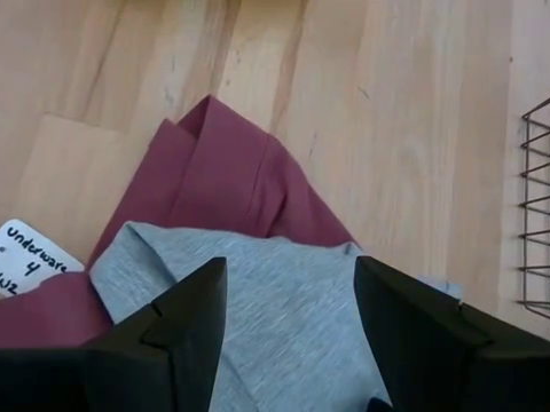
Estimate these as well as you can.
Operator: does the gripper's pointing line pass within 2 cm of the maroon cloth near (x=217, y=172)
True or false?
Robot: False
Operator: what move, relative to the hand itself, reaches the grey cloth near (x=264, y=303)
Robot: Left 0.6 cm, down 4.3 cm and forward 4.5 cm
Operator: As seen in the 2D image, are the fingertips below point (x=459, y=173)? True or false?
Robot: True
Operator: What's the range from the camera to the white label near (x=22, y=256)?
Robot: 19.5 cm
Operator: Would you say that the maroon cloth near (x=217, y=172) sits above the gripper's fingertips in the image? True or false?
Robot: True
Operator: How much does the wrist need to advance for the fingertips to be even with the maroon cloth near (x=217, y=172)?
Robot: 11.4 cm
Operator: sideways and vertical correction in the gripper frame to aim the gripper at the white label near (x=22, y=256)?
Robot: Left 13.4 cm and down 3.8 cm
